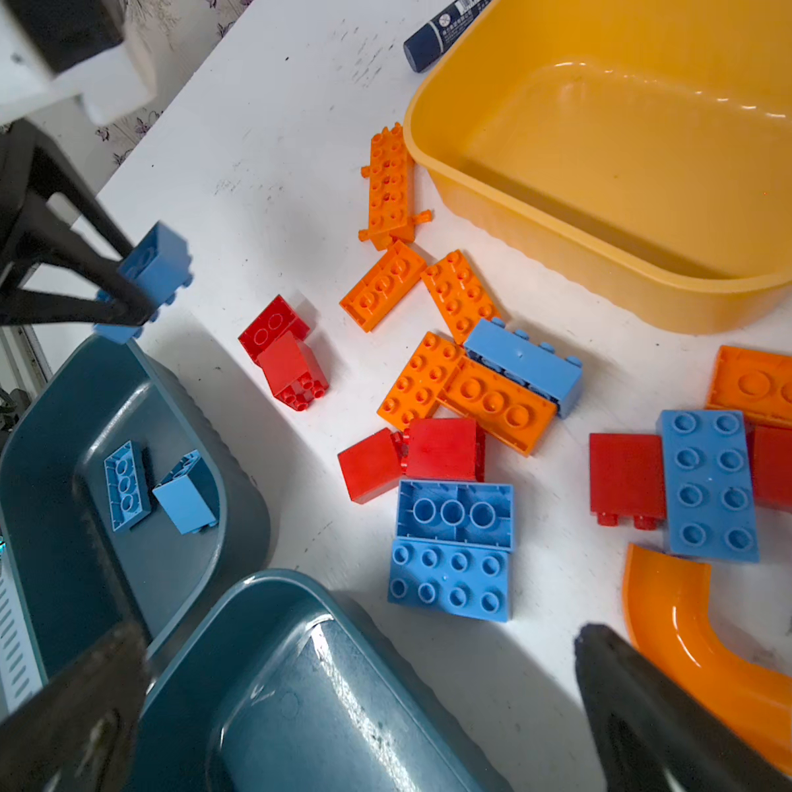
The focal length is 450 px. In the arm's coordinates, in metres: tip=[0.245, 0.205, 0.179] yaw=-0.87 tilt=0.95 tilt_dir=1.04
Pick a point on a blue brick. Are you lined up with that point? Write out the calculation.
Blue brick: pixel (158, 263)
Where the gripper would land, going straight down: (480, 616)
Gap right in the picture ~ -0.131 m
Gap up in the picture ~ 0.164 m
Picture right, in the arm's axes = (cos(yaw), sin(yaw)) = (cos(-0.87), sin(-0.87)) = (0.645, -0.764)
Picture up, in the arm's axes = (-sin(yaw), cos(yaw)) = (0.764, 0.645)
Move = gap right * picture right + gap up * picture up = -0.131 * (0.645, -0.764) + 0.164 * (0.764, 0.645) = (0.041, 0.206) m
Goal = tip + move = (0.245, 0.205) + (0.041, 0.206) = (0.286, 0.411) m
Distance to move = sqrt(0.041**2 + 0.206**2) = 0.210 m
Lined up (within 0.02 m)? 0.210 >= 0.02, so no
